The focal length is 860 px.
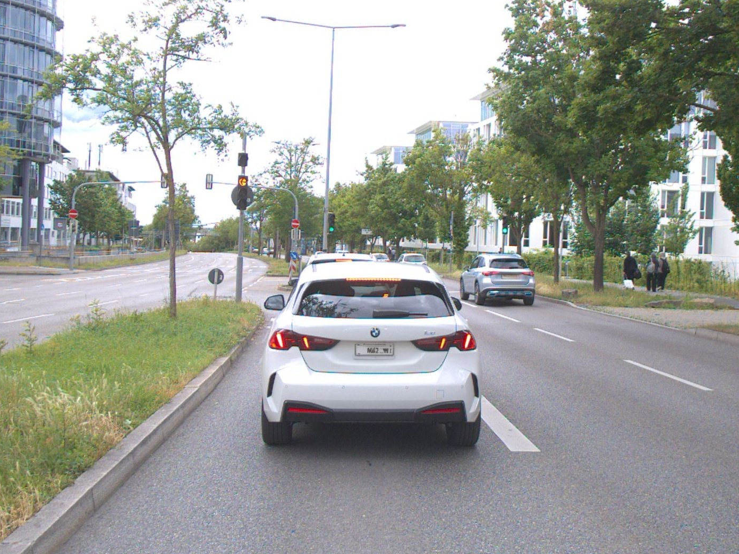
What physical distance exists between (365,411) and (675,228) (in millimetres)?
51218

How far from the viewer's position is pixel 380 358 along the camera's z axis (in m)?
6.59

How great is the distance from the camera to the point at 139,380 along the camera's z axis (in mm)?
9040

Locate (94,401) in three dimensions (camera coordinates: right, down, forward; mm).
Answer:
(-2254, 970, 7064)

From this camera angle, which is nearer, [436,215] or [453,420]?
[453,420]

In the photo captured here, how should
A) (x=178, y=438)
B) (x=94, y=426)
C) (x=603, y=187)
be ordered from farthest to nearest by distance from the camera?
(x=603, y=187)
(x=178, y=438)
(x=94, y=426)

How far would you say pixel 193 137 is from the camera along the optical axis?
50.3 ft

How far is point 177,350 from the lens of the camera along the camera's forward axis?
1158 centimetres

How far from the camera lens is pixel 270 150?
77.8 m

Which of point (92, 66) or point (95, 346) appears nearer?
point (95, 346)

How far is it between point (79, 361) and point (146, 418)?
104 inches

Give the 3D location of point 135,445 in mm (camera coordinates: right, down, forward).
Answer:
(-1739, 1190, 6384)

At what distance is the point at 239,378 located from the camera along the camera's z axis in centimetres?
1089

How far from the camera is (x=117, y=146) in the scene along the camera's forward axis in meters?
16.4

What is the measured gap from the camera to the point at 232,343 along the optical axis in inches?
525

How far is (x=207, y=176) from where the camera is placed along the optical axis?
190 feet

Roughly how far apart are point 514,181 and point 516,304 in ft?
46.8

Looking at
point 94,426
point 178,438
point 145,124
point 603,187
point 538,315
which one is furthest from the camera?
point 603,187

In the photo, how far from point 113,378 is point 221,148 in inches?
269

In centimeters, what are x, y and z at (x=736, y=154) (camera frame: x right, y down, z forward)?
(1390, -443, 3245)

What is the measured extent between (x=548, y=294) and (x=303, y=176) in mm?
50716

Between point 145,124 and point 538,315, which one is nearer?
point 145,124

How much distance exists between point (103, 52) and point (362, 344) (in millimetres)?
10918
